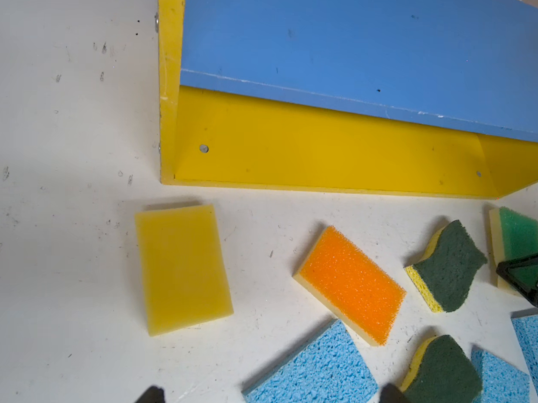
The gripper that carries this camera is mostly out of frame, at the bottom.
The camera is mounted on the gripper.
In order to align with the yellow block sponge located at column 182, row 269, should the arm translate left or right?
To center on the yellow block sponge located at column 182, row 269, the arm must translate left.
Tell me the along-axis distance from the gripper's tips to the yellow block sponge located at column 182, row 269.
Depth-wise, along the approach, the yellow block sponge located at column 182, row 269 lies in front of the fingers by 0.150 meters.
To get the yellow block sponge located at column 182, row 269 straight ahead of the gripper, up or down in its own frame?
For pointing at the yellow block sponge located at column 182, row 269, the required vertical shift in the end effector's frame is down.
